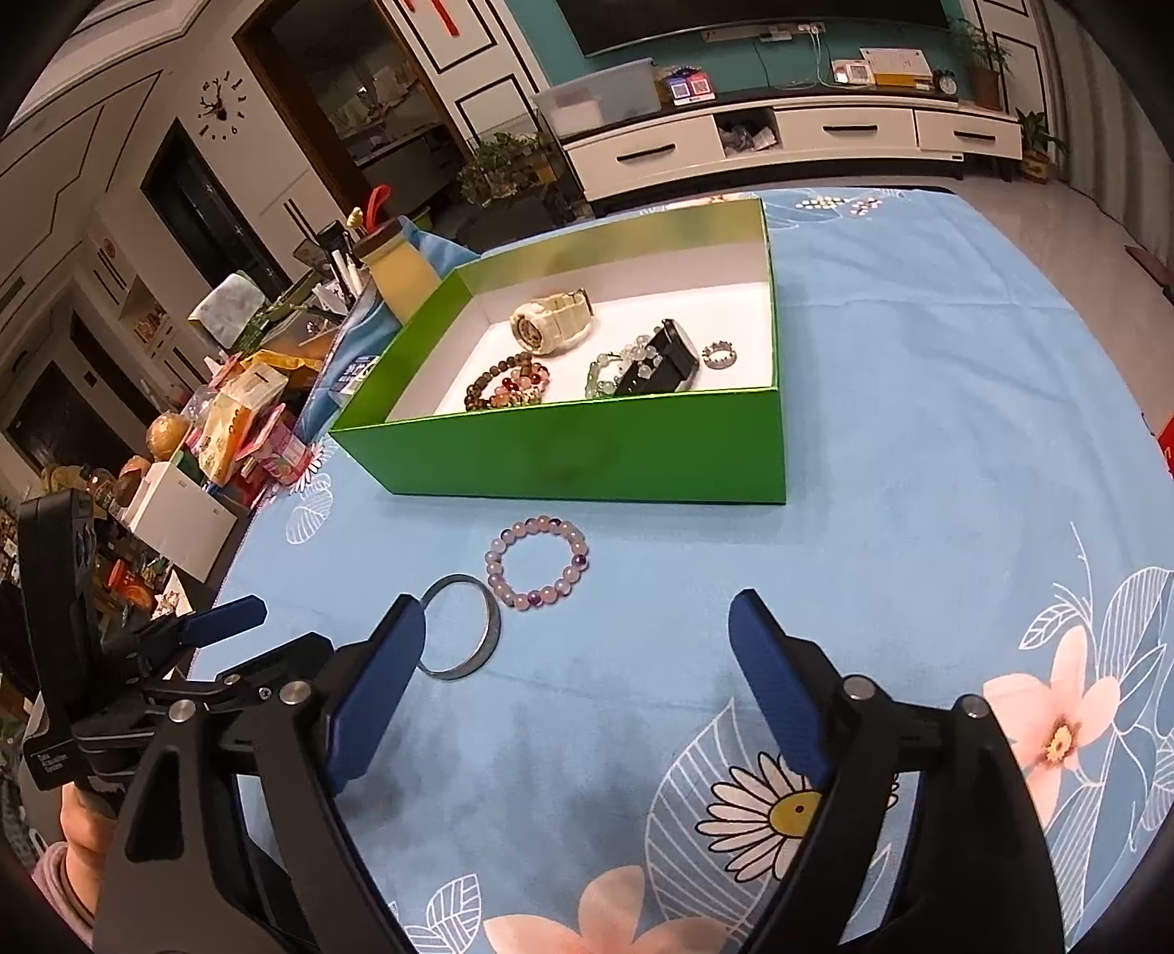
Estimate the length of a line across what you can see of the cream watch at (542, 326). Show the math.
Real span ≈ 6.6 cm
Endpoints: (513, 336), (591, 310)
Span in pixels = sqrt((591 - 513)^2 + (336 - 310)^2) = 82 px
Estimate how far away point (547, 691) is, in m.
0.190
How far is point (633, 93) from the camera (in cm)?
124.0
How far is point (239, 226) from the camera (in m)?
2.191
